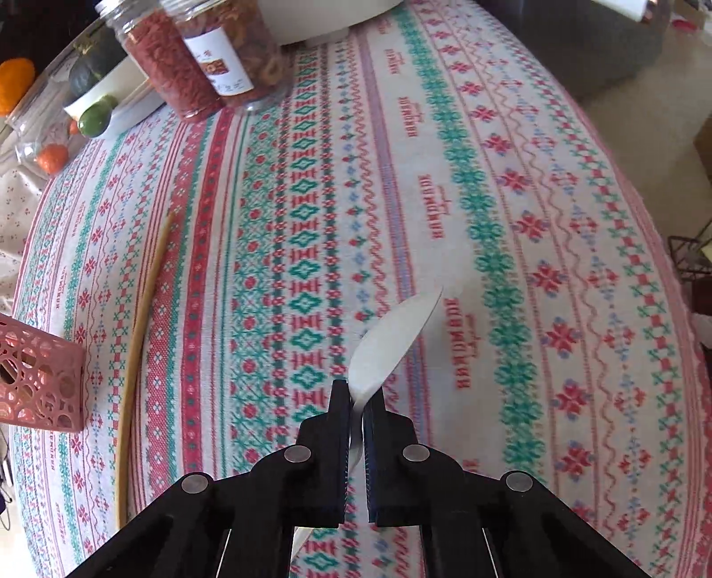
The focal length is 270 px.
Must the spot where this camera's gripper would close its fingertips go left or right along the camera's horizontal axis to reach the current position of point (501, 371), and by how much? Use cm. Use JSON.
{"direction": "right", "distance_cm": 6.0}

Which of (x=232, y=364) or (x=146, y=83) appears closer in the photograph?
(x=232, y=364)

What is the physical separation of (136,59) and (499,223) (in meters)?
0.276

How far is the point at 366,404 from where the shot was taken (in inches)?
3.96

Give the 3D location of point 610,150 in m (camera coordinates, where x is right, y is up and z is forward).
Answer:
(0.164, 0.096, 0.151)

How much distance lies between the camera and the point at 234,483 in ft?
0.214

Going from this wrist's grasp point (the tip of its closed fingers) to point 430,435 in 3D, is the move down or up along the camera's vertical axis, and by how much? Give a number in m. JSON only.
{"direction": "down", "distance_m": 0.021}

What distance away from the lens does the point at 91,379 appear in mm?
171

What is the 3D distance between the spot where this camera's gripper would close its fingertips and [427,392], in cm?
2.8

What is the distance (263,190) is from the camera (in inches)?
7.32

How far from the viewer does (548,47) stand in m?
0.316

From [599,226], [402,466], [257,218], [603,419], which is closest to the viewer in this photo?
[402,466]

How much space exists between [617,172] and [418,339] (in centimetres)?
16.2

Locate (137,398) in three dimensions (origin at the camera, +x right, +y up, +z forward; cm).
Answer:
(-13.3, -6.0, 15.9)

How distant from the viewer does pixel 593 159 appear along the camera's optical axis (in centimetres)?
14.9

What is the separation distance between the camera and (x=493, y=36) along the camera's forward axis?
200 millimetres

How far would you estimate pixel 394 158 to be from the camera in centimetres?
17.5

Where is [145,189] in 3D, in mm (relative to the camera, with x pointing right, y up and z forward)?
(-171, 88, 214)

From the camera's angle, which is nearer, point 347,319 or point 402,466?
point 402,466

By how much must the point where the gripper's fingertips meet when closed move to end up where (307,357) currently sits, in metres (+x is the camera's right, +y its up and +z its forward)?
(-0.024, 0.010, 0.019)

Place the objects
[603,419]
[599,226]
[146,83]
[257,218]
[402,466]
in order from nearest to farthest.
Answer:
[402,466] → [603,419] → [599,226] → [257,218] → [146,83]

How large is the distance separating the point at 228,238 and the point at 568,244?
18.4 cm

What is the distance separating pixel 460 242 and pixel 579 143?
11.4cm

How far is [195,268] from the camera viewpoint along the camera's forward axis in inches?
7.02

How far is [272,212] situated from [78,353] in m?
0.181

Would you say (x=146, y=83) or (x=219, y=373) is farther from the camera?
(x=146, y=83)

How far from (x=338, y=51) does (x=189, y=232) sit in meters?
0.193
